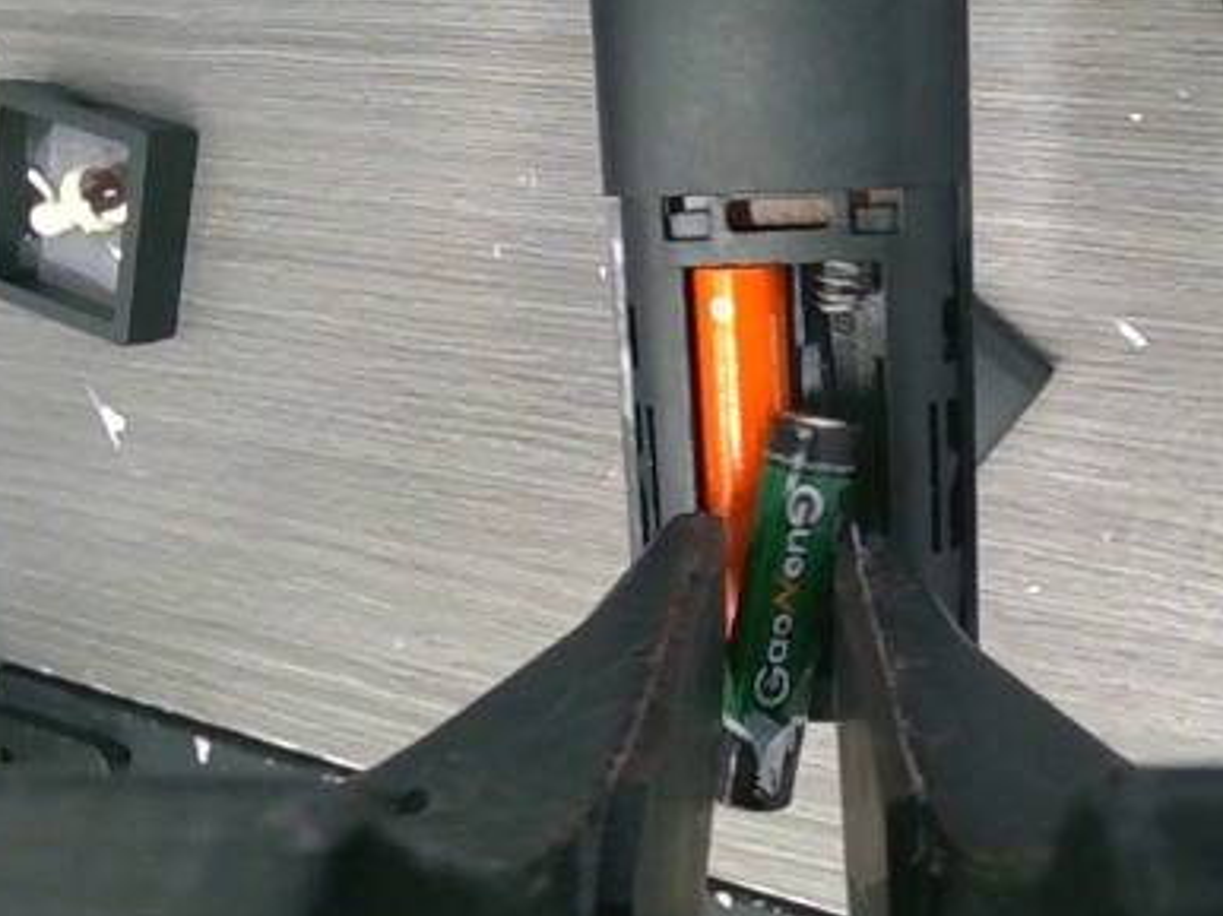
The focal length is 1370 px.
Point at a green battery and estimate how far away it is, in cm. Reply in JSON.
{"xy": [781, 629], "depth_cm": 14.6}
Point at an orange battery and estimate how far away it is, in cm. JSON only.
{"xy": [742, 296], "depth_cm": 14.6}
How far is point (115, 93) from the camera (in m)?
0.435
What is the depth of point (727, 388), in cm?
14.8
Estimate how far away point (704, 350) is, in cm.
14.9
